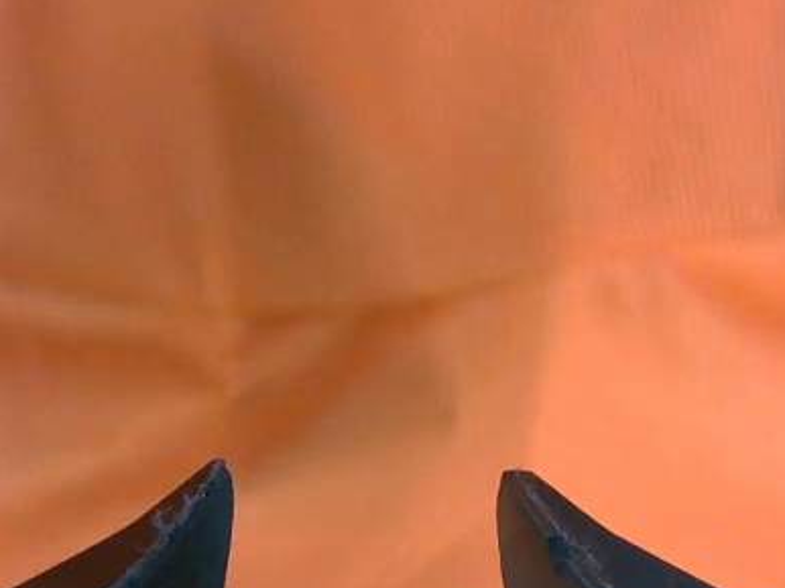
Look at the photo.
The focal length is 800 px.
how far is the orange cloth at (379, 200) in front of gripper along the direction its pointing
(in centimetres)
The orange cloth at (379, 200): 4.1cm.
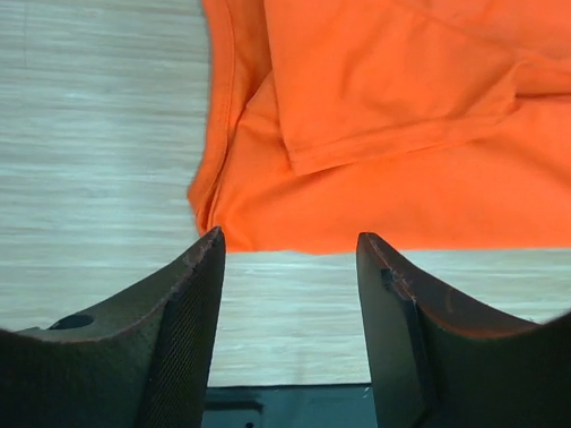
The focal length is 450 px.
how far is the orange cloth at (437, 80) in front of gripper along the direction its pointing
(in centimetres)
The orange cloth at (437, 80): 16.8cm.
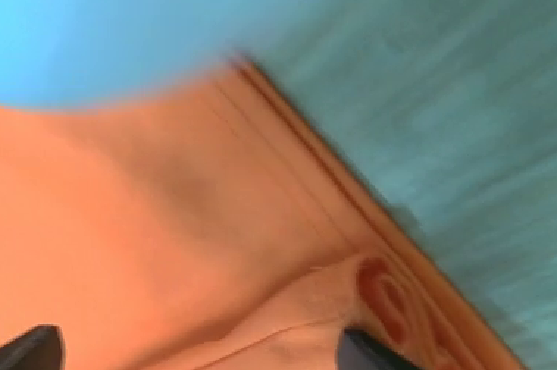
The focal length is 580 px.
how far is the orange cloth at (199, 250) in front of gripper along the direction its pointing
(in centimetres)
The orange cloth at (199, 250): 4.4cm.
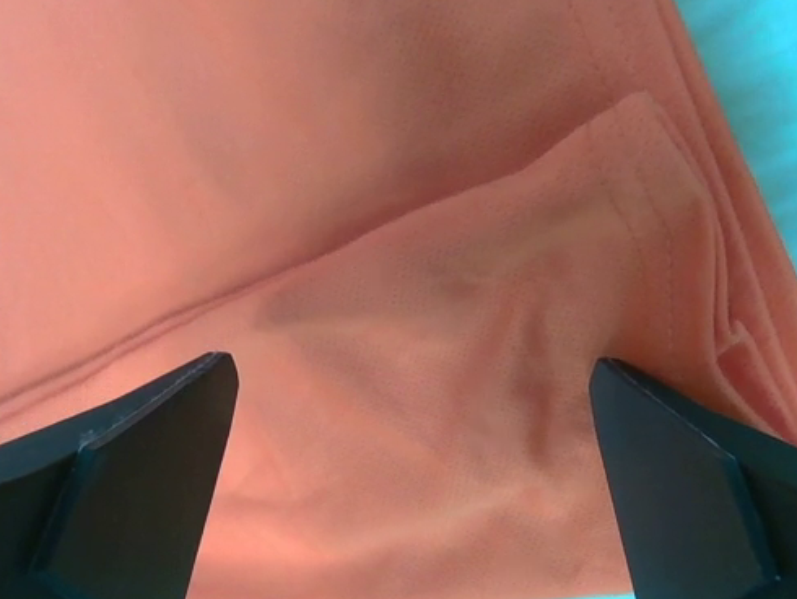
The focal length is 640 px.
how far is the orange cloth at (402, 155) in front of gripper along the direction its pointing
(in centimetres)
The orange cloth at (402, 155): 3.8cm.
